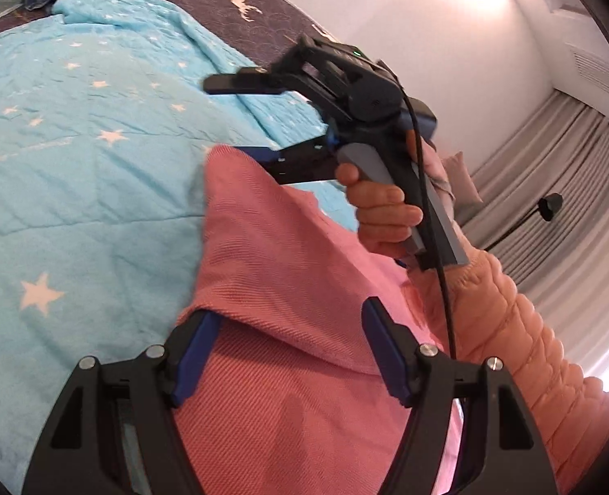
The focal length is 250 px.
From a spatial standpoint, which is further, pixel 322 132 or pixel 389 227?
pixel 322 132

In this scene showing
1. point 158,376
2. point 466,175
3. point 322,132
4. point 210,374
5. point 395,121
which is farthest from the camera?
point 466,175

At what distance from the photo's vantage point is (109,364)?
6.0 centimetres

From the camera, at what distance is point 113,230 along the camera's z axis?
104 mm

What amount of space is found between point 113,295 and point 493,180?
1.808 m

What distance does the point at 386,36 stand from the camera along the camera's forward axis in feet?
2.982

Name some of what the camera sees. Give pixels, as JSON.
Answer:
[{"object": "pink knitted garment", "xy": [284, 290]}]

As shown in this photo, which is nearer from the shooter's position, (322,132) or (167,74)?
(167,74)

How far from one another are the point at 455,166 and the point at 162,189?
1.387 metres

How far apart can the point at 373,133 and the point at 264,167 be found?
0.350 ft

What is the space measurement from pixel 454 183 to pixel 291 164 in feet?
4.314

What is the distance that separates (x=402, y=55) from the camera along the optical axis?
3.203ft

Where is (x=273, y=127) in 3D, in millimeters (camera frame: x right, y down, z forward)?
(-74, -300, 577)

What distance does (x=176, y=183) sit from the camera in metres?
0.162

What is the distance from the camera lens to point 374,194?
0.175 meters

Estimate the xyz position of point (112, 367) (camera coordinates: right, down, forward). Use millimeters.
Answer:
(-64, 42, 59)

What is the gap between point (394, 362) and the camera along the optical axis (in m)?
0.081

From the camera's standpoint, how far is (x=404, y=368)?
0.243ft
